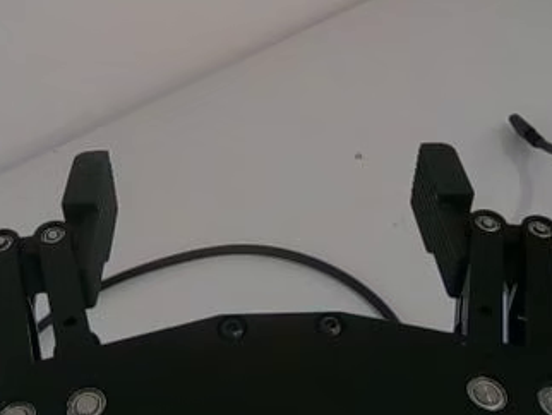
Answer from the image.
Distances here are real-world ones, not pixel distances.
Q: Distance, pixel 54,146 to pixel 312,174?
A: 22.1 centimetres.
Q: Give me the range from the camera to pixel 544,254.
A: 14.3 centimetres.
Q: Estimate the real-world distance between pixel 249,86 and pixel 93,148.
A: 12.4 centimetres.
